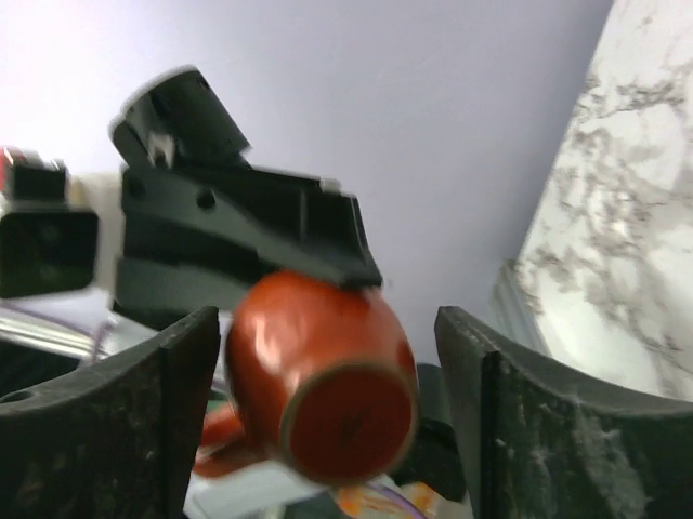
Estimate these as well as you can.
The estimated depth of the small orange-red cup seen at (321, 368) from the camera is 11 centimeters.
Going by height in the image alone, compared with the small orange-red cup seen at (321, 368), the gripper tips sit higher.
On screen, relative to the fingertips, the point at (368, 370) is lower.
